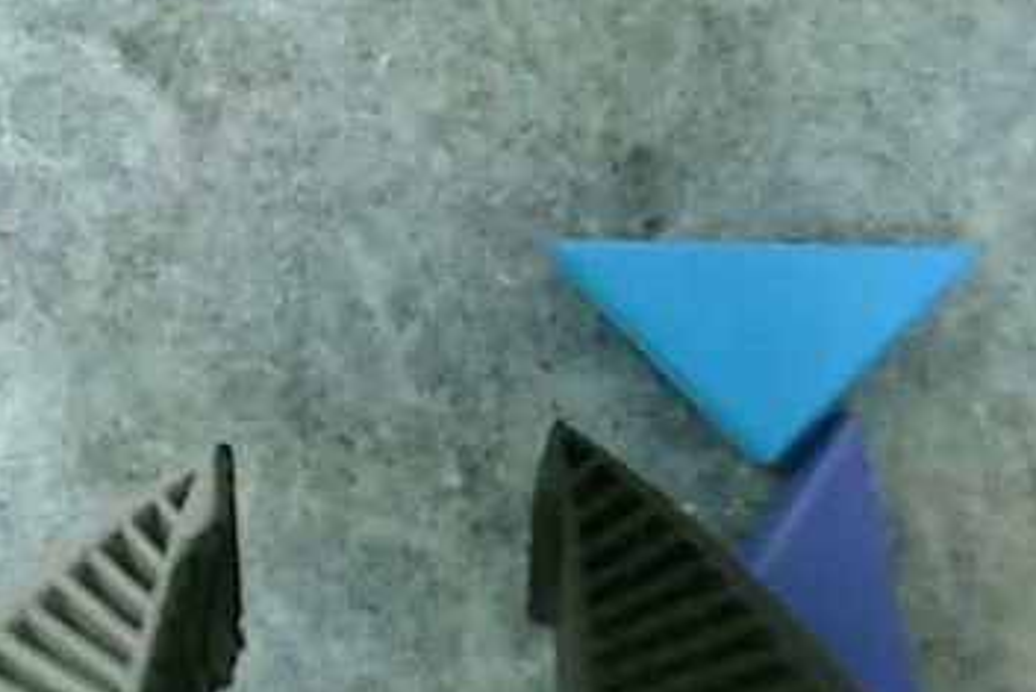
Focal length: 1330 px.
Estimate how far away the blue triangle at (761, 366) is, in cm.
14.6
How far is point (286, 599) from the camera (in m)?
0.151
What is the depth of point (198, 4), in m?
0.163
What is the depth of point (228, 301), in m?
0.156
